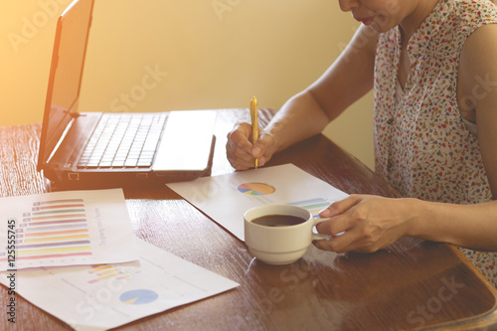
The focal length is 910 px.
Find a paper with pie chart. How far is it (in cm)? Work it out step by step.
Position in the image: (255, 192)
Opposite edges: (174, 190), (343, 192)
Size in the image = √((343 - 174)² + (192 - 190)²) = 169 px
Real size ≈ 26.2 cm
Depth = focal length · real size / size in the image = 910 · 26.2 / 169 = 141.1 cm
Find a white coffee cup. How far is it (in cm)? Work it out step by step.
Position in the image: (279, 235)
Opposite edges: (245, 236), (327, 236)
Size in the image = 327 - 245 = 82 px
Real size ≈ 10.7 cm
Depth = focal length · real size / size in the image = 910 · 10.7 / 82 = 118.7 cm
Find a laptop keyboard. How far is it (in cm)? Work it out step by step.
Position in the image: (123, 141)
Opposite edges: (78, 163), (165, 120)
Size in the image = √((165 - 78)² + (163 - 120)²) = 97 px
Real size ≈ 16.7 cm
Depth = focal length · real size / size in the image = 910 · 16.7 / 97 = 156.7 cm
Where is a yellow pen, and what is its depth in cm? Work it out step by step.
Position in the image: (254, 122)
Opposite edges: (253, 96), (255, 167)
Size in the image = √((255 - 253)² + (167 - 96)²) = 71 px
Real size ≈ 11.6 cm
Depth = focal length · real size / size in the image = 910 · 11.6 / 71 = 148.7 cm
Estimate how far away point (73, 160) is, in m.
1.477
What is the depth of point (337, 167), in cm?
151.3
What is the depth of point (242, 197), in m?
1.396
